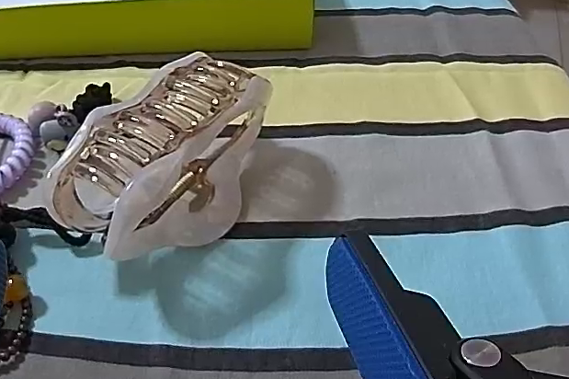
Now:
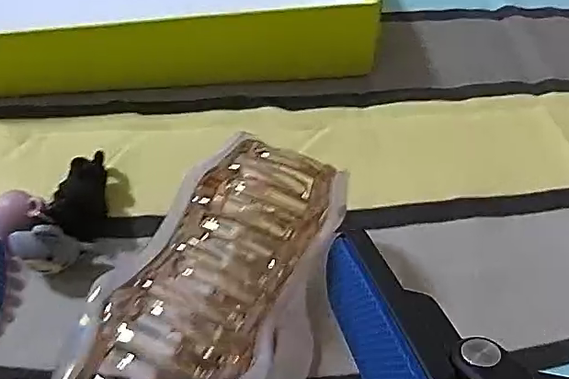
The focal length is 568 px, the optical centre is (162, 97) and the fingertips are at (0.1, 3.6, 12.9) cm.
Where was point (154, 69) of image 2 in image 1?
[150, 39]
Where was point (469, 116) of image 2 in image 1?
[382, 74]
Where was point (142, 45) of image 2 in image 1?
[142, 18]
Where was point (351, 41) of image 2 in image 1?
[295, 21]
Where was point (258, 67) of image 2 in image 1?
[226, 40]
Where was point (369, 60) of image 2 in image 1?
[308, 37]
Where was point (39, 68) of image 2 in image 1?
[66, 35]
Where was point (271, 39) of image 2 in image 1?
[235, 17]
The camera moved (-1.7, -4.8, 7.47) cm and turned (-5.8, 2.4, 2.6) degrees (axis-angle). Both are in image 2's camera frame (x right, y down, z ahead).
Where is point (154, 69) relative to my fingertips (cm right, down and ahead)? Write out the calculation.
In image 1: (150, 39)
Lens distortion: small
With the camera's turn undone = (150, 39) rotated by (5.8, -2.4, -2.6) degrees = (122, -19)
Parallax in y = -19 - 69 = -88 px
Pixels from centre = -19 - 97 = -116 px
Depth = (focal length * move down - pixels from centre * move ahead) / parallax = (568 * (-4.8) - (-116) * 7.47) / (-88) = (-2726.4 - (-866.52)) / (-88) = -1859.88 / (-88) = 21.1 cm
Right of the camera = (x - centre x) * depth / focal length = (154 - 162) * 21.1 / 568 = -0.3 cm
Down from the camera = (y - centre y) * depth / focal length = (69 - 97) * 21.1 / 568 = -1.0 cm
Offset = (right, down, depth) - fingertips = (-0.3, -1.0, 21.1) - (0.1, 3.6, 12.9) = (-0.4, -4.6, 8.2) cm
Between the fingers? no
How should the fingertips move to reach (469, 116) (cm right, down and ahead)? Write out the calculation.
In image 1: (382, 74)
Lens distortion: too large to triangulate
Estimated depth ~ 18.2 cm
Right of the camera ~ 11.0 cm
Down from the camera ~ 0.7 cm
Offset = (right, down, depth) - fingertips = (11.0, 0.7, 18.2) - (0.1, 3.6, 12.9) = (10.9, -2.9, 5.3) cm
Between the fingers? no
